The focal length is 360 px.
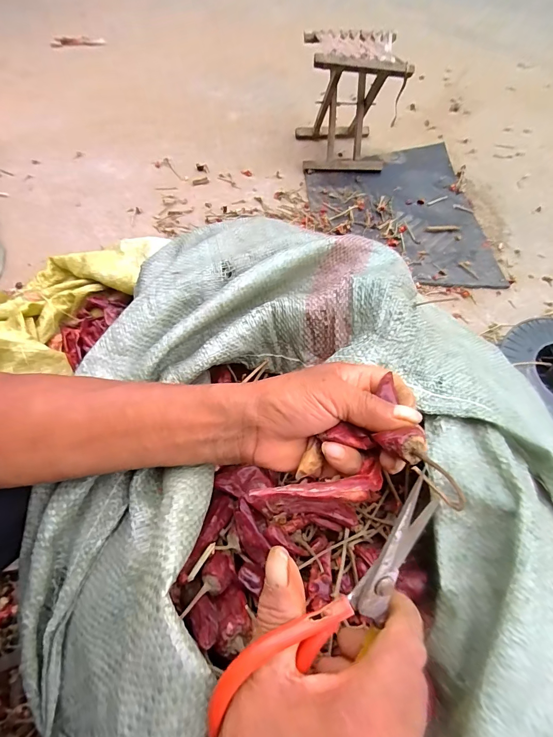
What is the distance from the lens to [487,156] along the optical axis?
4.435ft

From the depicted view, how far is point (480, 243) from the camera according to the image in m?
1.119

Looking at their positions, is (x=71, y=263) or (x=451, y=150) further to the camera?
(x=451, y=150)

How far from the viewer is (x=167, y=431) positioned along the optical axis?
0.847 feet

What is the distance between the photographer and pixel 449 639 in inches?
8.90

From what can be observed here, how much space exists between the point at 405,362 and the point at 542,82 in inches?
87.44

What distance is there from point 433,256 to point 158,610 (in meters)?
1.152

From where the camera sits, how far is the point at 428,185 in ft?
4.165

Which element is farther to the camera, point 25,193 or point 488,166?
point 488,166

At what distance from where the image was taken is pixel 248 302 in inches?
14.37

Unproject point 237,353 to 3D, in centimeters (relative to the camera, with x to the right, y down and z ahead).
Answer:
(-3.7, -1.4, 33.6)

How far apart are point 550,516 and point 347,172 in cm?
128.0

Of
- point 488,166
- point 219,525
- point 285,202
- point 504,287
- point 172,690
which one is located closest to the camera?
point 172,690

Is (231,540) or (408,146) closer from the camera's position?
(231,540)

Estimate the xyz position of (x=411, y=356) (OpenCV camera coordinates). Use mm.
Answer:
(119, -11, 316)

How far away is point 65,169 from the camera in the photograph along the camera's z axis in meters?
1.199

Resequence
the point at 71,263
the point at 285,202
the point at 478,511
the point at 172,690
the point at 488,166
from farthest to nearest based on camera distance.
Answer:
1. the point at 488,166
2. the point at 285,202
3. the point at 71,263
4. the point at 478,511
5. the point at 172,690

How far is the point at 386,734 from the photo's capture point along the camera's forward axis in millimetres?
158

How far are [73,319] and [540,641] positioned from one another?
2.814 ft

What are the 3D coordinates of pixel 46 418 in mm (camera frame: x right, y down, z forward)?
(-161, 35, 252)

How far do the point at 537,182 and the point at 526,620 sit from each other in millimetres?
1531

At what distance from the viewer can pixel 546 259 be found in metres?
1.103

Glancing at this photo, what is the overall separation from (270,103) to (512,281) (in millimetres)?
1197
